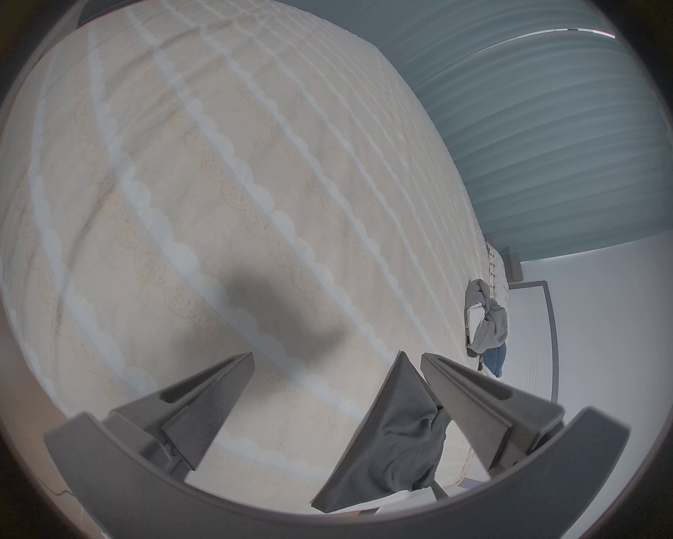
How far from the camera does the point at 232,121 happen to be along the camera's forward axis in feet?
0.40

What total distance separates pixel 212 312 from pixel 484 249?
133.2 cm

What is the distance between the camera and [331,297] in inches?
6.63

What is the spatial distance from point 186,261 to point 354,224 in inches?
6.51

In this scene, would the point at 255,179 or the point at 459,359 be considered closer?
the point at 255,179

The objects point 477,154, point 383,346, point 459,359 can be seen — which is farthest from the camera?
point 477,154

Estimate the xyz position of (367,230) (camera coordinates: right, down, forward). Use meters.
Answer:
(0.038, -0.048, 0.216)

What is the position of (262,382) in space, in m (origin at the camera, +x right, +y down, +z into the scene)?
(-0.054, 0.083, 0.115)

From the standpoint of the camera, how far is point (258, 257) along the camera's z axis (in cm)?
13.1

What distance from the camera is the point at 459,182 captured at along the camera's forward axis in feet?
2.61

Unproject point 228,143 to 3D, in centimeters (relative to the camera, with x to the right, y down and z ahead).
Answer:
(-9.1, -10.7, 12.1)

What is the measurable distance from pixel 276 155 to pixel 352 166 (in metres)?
0.11

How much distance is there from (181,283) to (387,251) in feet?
0.73

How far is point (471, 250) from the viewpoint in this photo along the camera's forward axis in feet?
2.13

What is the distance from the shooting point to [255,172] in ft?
0.45

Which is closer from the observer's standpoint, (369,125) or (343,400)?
(343,400)

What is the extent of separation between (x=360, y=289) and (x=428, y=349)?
0.20 meters

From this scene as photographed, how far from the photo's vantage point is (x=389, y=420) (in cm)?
17.7

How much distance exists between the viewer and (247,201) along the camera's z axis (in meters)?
0.13

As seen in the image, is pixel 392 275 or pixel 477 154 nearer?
pixel 392 275

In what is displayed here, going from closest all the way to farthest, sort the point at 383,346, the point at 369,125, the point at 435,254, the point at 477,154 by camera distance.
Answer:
the point at 383,346 → the point at 369,125 → the point at 435,254 → the point at 477,154

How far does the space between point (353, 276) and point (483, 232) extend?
1797 millimetres

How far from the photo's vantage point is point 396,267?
24.5cm
